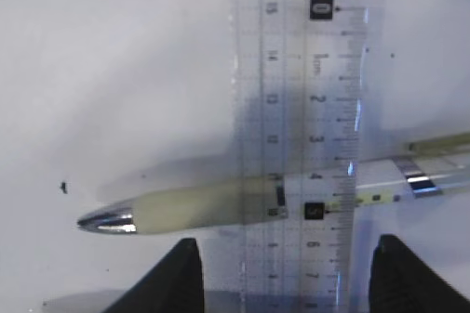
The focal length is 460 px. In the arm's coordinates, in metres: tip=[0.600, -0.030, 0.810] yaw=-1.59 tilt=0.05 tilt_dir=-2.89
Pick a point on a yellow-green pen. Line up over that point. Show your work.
Yellow-green pen: at (222, 205)
Spot straight below the gripper: (284, 246)
Gap right in the image ≈ -0.015 m
Gap up in the image ≈ 0.012 m
Image right, in the arm's axes = (cos(yaw), sin(yaw)) = (cos(-1.59), sin(-1.59)) = (-0.019, -1.000)
Image up, in the arm's axes = (-sin(yaw), cos(yaw)) = (1.000, -0.019)
Move = gap right × image right + gap up × image up = -0.015 × (-0.019, -1.000) + 0.012 × (1.000, -0.019) = (0.012, 0.015) m
New position = tip + move = (0.600, -0.030) + (0.012, 0.015) = (0.612, -0.015) m
Distance to move = √(0.012² + 0.015²) = 0.019 m
Lined up before moving (within 0.02 m)? 0.019 < 0.02, so yes
